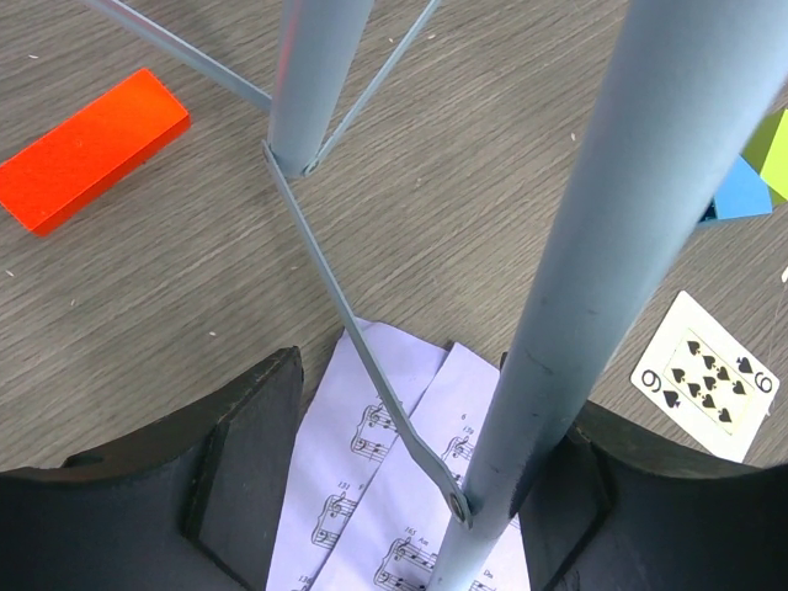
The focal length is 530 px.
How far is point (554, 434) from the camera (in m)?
0.090
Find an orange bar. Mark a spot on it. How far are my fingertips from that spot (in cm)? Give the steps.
Where the fingertips would meet: at (395, 362), depth ~ 14.9 cm
Orange bar: at (85, 148), depth ~ 20.4 cm
Ahead = object depth - fingertip depth = 20.4 - 14.9 = 5.5 cm
Right of the fingertips ~ -12.1 cm
Down from the fingertips ~ -7.6 cm
Distance = sqrt(ahead**2 + right**2 + down**2) = sqrt(5.5**2 + (-12.1)**2 + (-7.6)**2) = 15.3 cm
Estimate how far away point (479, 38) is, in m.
0.275
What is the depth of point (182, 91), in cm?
23.0
